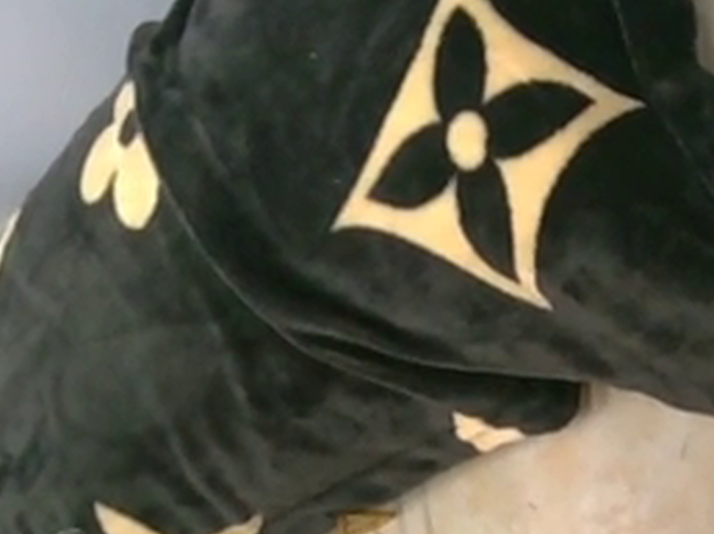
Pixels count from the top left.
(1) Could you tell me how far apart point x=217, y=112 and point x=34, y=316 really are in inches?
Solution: roughly 7.4 in
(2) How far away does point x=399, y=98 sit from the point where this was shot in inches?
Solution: roughly 19.4 in
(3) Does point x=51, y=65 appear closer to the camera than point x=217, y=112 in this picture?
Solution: no
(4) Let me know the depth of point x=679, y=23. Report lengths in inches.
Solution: roughly 20.0 in
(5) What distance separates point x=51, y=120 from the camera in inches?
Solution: roughly 33.1 in
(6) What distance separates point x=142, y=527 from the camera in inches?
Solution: roughly 25.7 in
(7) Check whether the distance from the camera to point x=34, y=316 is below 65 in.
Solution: yes
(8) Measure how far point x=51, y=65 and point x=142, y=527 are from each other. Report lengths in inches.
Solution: roughly 13.3 in
